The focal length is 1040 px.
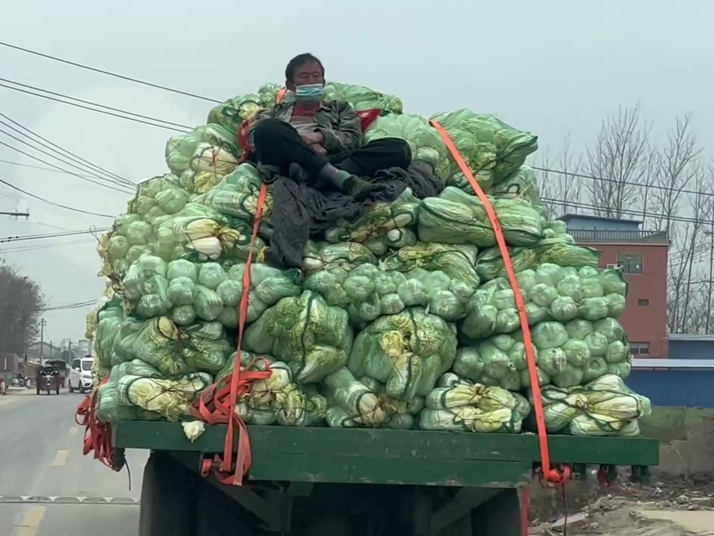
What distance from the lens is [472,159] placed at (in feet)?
18.1

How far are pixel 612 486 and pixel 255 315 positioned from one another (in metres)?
1.66

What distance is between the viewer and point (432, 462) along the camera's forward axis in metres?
4.10

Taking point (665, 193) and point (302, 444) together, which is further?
point (665, 193)

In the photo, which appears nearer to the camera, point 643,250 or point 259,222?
point 259,222

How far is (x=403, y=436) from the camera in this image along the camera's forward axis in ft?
13.5

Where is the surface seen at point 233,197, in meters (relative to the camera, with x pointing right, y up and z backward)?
(-0.56, 0.32, -4.75)

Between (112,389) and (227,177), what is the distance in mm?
1244

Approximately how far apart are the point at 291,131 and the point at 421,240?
0.85m

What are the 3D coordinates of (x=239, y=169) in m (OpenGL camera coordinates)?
(-0.57, 0.47, -5.02)

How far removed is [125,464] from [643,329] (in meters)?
39.0

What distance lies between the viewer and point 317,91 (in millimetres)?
5652

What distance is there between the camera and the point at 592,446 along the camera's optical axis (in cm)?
411

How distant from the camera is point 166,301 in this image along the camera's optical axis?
14.0 ft

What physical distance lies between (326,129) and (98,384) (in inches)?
69.6

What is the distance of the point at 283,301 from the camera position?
4.33 meters

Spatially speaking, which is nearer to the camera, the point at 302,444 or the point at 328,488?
the point at 302,444

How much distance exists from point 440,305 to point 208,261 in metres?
1.01

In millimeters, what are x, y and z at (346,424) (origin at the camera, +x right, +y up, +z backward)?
(-44, -635, -4240)

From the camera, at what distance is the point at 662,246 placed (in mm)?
40721

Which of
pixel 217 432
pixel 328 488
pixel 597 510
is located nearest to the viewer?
pixel 217 432

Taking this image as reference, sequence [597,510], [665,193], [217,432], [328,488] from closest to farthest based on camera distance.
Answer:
[217,432], [328,488], [597,510], [665,193]

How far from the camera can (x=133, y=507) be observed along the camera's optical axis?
10.2 m
